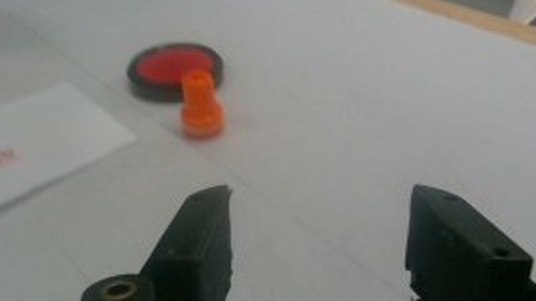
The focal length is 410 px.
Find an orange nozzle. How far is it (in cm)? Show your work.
Location: (201, 112)
Endpoints: (201, 70), (201, 137)
Size in pixels = 137 − 70 = 67 px
Physical size ≈ 3.9 cm
Distance from the camera = focal length × physical size ÷ size in pixels = 410 × 3.9 ÷ 67 = 23.9 cm
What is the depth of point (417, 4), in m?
0.480
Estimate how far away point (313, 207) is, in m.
0.216
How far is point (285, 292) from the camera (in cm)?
17.9
